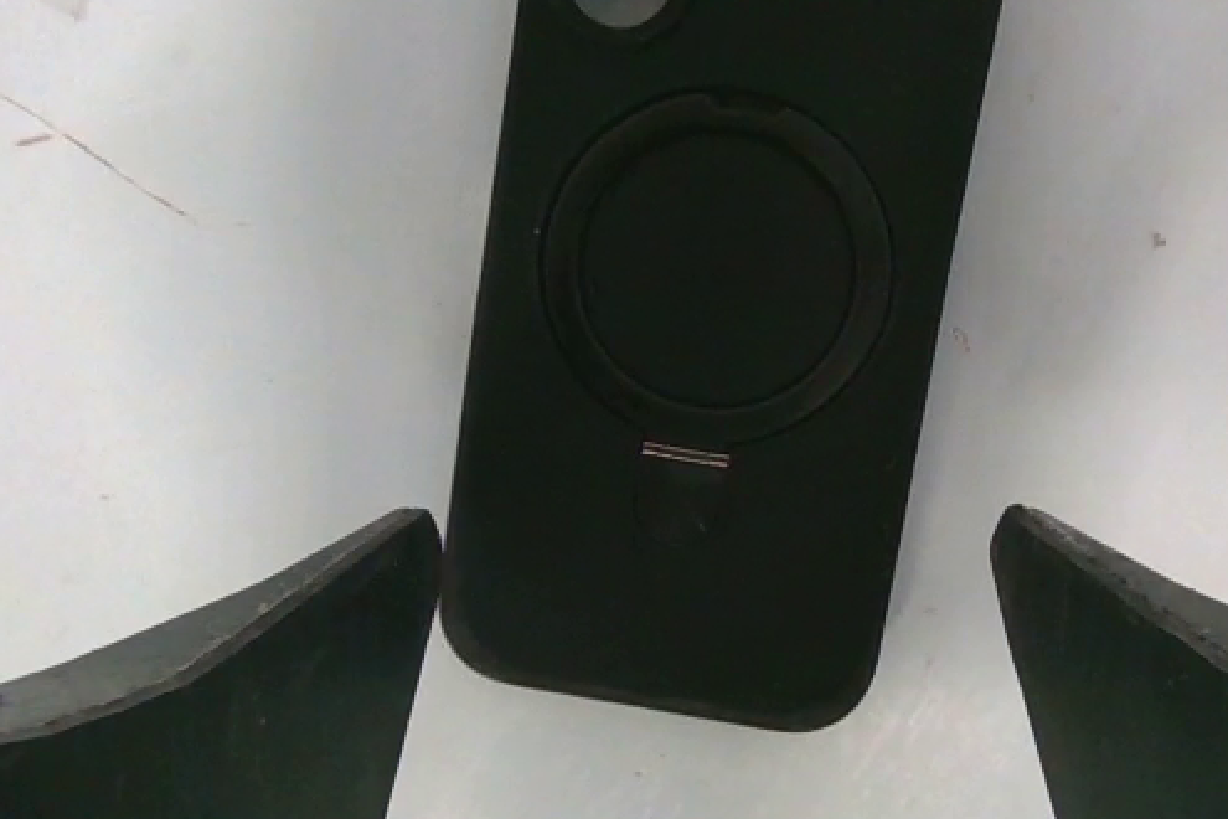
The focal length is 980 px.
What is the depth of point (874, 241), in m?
0.163
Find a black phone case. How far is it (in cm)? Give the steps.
Pixel: (728, 177)
Endpoints: (489, 218), (945, 283)
Span in the image = sqrt((945 - 489)^2 + (283 - 218)^2) = 461 px
True span: about 7.6 cm
Distance = focal length * true span / span in the image = 980 * 7.6 / 461 = 16.2 cm
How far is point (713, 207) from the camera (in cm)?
16.3
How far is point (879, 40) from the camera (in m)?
0.157
